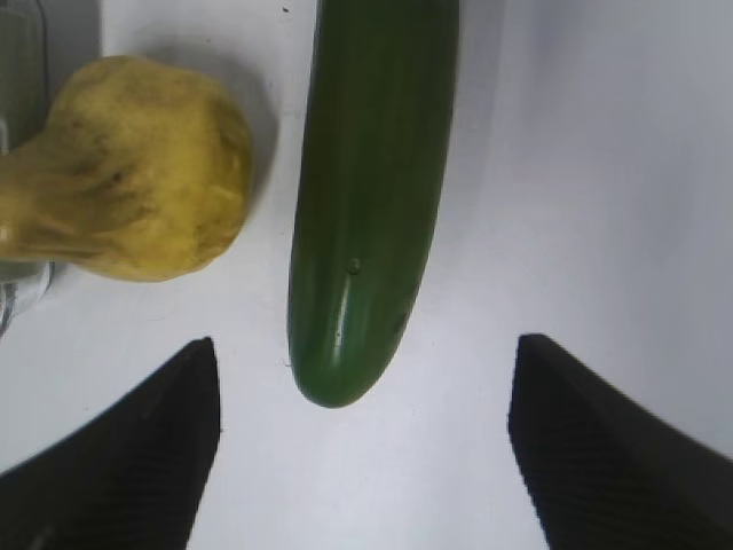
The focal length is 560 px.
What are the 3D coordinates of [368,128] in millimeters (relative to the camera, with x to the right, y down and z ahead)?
(0, -39, 173)

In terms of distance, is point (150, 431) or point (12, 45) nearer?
point (150, 431)

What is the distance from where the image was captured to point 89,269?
6.80 inches

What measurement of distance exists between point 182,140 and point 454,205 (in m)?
0.099

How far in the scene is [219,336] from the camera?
22.9cm

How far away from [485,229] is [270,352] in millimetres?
98

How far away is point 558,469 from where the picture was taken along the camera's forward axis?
0.098 m

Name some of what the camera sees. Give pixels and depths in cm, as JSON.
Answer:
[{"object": "pear", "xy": [139, 172], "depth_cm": 15.9}, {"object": "cucumber", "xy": [372, 195], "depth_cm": 17.6}]

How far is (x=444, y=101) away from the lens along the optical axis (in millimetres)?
183

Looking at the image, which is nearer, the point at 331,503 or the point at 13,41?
the point at 13,41

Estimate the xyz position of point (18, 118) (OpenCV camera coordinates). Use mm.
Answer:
(-108, -42, 175)

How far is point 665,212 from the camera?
0.202 m

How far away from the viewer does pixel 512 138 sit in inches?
8.04

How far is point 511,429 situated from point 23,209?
0.414 feet

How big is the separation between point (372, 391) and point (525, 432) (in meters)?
0.118

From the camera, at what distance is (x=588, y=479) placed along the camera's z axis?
0.283 ft

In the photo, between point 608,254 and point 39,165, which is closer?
point 39,165

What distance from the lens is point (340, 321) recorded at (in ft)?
0.602
